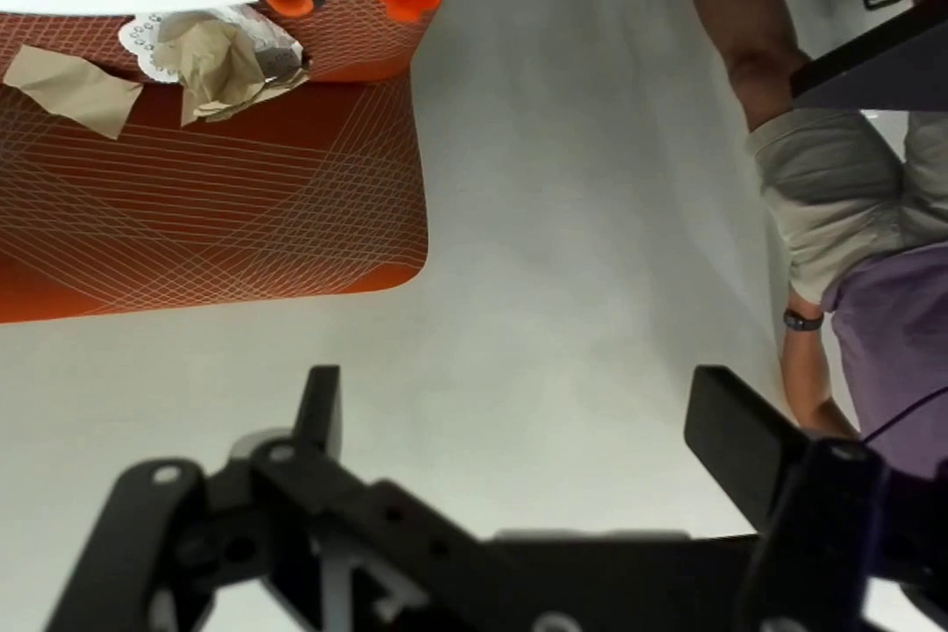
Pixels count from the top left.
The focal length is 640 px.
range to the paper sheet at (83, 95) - 97.6 centimetres
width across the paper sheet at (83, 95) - 9.0 centimetres
